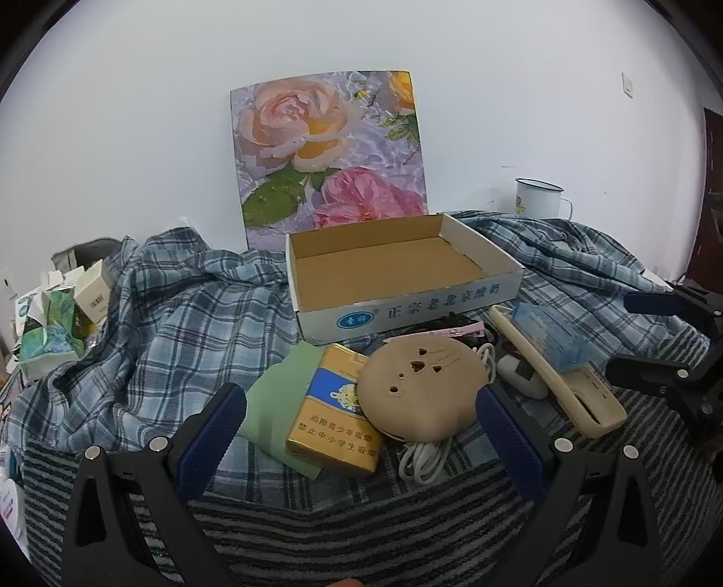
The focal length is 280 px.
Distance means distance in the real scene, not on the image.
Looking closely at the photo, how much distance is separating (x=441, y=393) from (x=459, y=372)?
2.0 centimetres

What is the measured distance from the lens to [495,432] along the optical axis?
8.7cm

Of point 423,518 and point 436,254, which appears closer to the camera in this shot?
point 423,518

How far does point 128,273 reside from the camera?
247 mm

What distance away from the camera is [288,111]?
34.0 centimetres

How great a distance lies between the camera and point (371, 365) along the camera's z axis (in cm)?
17.3

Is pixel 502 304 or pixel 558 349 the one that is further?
pixel 502 304

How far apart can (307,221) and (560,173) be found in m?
0.654

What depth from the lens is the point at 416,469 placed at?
0.129m

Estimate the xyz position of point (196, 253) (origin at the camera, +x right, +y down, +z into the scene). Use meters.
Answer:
(-0.251, -0.078, 0.365)

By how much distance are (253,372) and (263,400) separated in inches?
2.47

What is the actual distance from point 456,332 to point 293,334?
0.489 feet

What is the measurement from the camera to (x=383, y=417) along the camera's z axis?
141 millimetres

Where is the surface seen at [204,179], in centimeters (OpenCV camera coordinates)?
(-26.8, -21.2, 38.3)

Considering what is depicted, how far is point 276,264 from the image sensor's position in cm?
35.9

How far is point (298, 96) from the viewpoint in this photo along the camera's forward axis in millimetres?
333

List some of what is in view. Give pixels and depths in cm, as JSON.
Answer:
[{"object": "beige phone case", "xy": [561, 384], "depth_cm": 13.8}, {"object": "open cardboard box", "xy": [398, 276], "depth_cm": 32.9}, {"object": "blue tissue pack", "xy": [549, 337], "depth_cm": 17.5}, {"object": "floral board", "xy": [330, 154], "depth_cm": 37.5}, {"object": "green cloth", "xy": [276, 407], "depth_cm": 15.9}, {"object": "yellow cigarette pack", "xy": [337, 418], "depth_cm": 15.1}]
